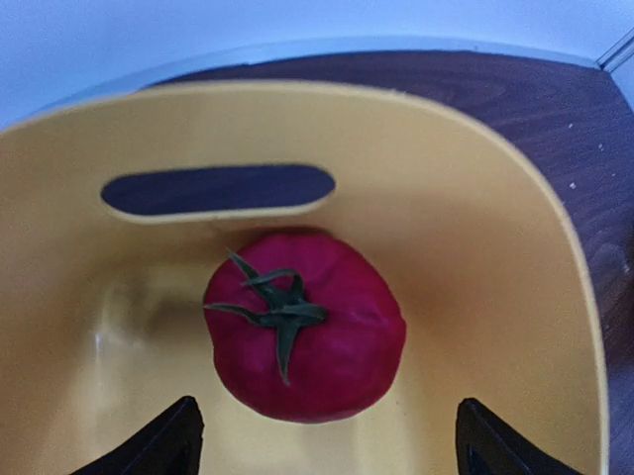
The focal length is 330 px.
In terms of distance to the camera, between the yellow plastic basket near [515, 257] and pixel [77, 24] the larger belongs to pixel [77, 24].
Measured point to point, the yellow plastic basket near [515, 257] and pixel [456, 107] are 0.194 metres apart.
Of pixel [131, 112] and pixel [456, 107], the more remote from the camera is pixel [456, 107].
Of pixel [93, 60] and pixel [412, 181], the shallower in depth is pixel [412, 181].
In this image, the depth of pixel [335, 365] is roughly 0.105 metres.
Relative to the camera, pixel [438, 93] sits at a depth of 0.244 metres.
